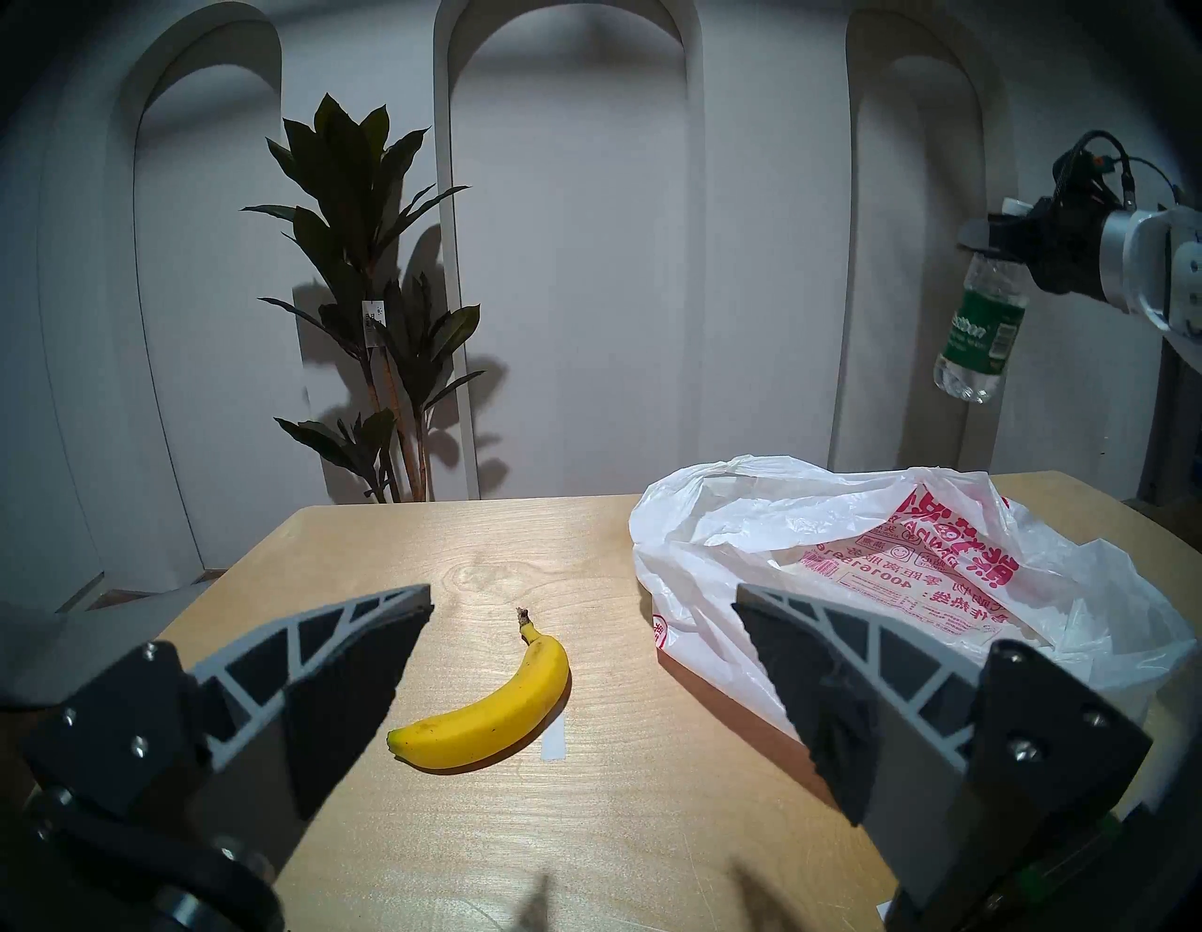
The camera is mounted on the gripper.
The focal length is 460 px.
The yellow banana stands 3.0 centimetres high.
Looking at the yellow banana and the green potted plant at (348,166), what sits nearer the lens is the yellow banana.
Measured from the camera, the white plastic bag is 39.5 centimetres away.
